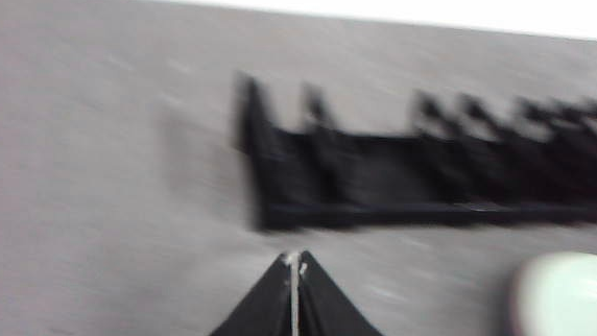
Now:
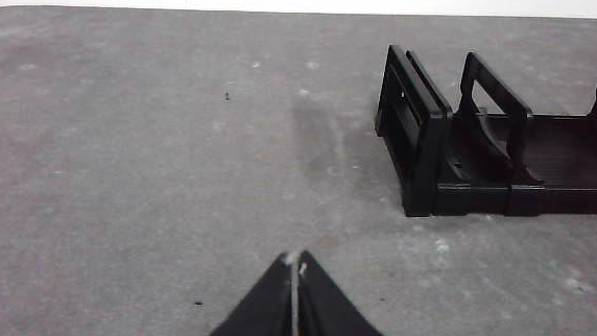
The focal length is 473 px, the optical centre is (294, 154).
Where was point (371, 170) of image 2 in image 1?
[224, 187]
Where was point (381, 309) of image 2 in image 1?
hidden
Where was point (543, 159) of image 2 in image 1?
[368, 175]
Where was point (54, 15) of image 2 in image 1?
out of view
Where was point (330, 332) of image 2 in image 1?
on the gripper
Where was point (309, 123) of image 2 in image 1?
[172, 136]
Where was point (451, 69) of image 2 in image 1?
[310, 78]
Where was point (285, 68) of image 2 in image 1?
[153, 70]
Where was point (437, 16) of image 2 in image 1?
[307, 15]
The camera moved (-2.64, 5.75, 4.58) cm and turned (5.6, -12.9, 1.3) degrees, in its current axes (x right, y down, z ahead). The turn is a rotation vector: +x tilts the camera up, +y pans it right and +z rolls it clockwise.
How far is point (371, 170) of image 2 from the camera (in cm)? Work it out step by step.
Same point in image 1: (224, 187)
Lens distortion: small
Corrected for the turn = (224, 187) rotated by (-5.6, 12.9, -1.3) degrees = (332, 234)
Disparity in y = 234 - 170 = 64 px
Pixels from centre = 234 - 154 = 80 px
Depth = (focal length * move down - pixels from centre * move ahead) / disparity = (473 * 5.75 - 80 * 4.58) / 64 = (2719.75 - 366.4) / 64 = 2353.35 / 64 = 36.8 cm
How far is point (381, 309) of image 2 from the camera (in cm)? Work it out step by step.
Same point in image 1: hidden, so can't triangulate
Depth ≈ 25.6 cm
